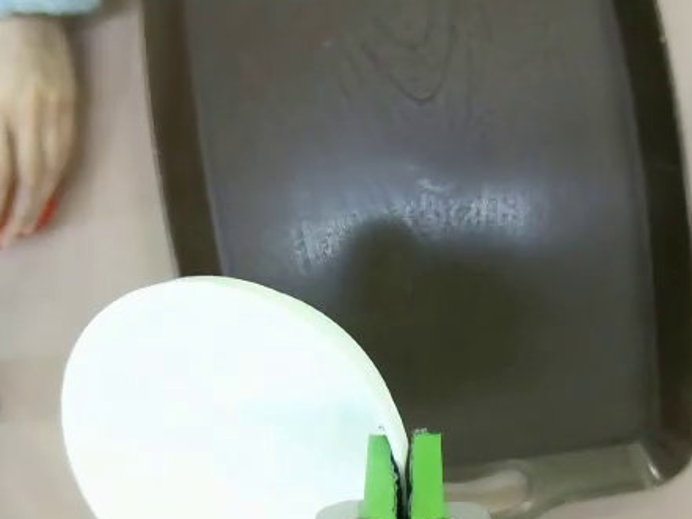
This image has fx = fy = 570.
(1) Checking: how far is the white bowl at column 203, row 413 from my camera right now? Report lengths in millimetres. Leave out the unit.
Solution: 164
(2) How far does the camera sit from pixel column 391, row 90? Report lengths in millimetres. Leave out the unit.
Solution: 305
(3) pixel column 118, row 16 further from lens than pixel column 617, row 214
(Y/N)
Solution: Y
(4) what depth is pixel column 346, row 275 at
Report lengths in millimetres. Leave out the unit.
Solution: 323
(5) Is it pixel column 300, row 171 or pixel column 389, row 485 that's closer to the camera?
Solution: pixel column 389, row 485
